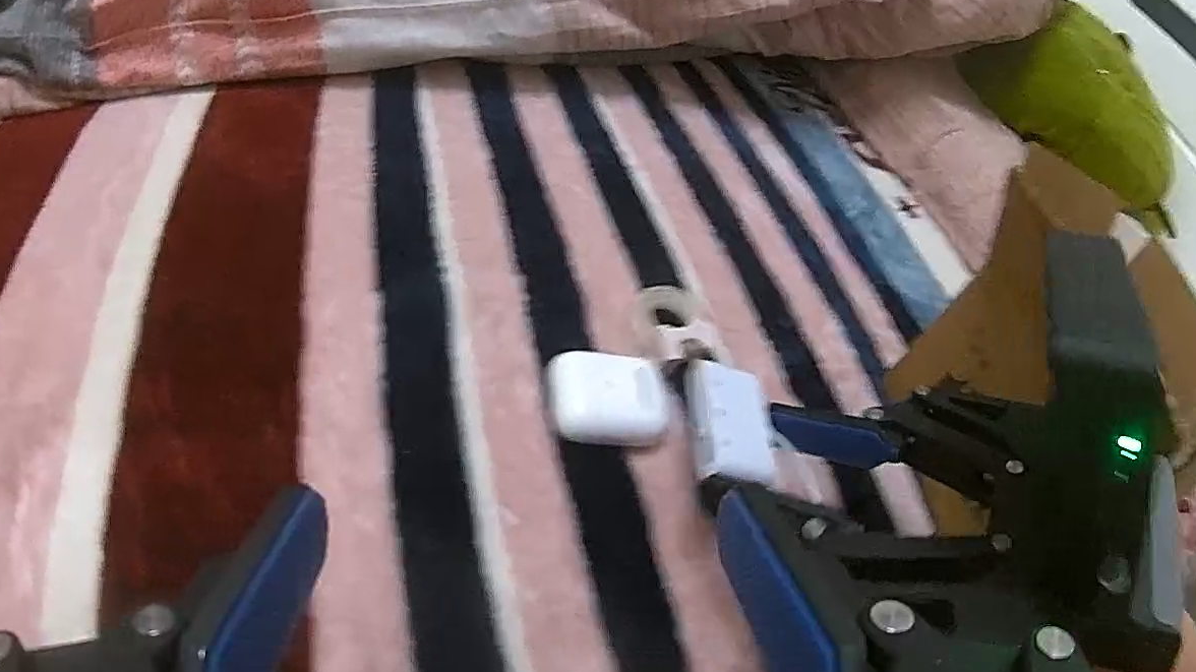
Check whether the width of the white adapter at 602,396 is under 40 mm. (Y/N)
N
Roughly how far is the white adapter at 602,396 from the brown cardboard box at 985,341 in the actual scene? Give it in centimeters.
20.5
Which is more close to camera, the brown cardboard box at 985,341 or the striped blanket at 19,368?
striped blanket
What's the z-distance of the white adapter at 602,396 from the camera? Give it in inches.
10.2
